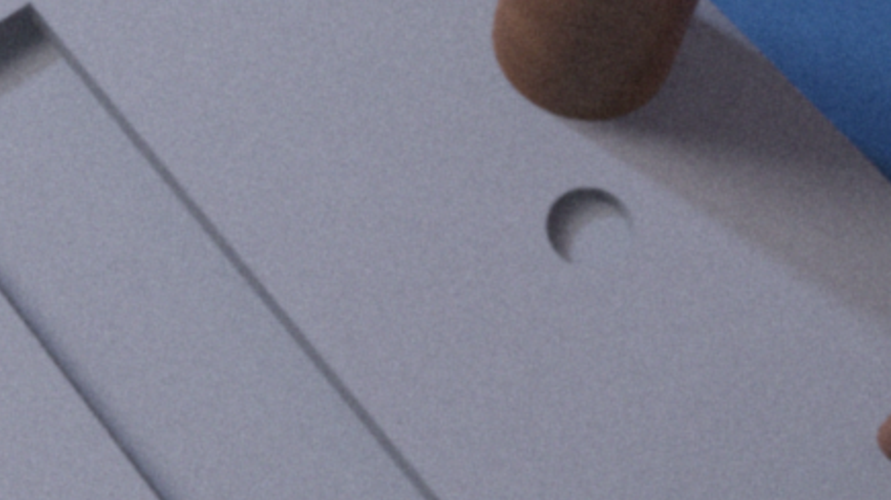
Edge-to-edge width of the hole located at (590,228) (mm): 15 mm
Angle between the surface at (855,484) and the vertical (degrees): 90°
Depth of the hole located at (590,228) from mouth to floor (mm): 4 mm
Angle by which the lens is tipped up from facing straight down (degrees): 24°
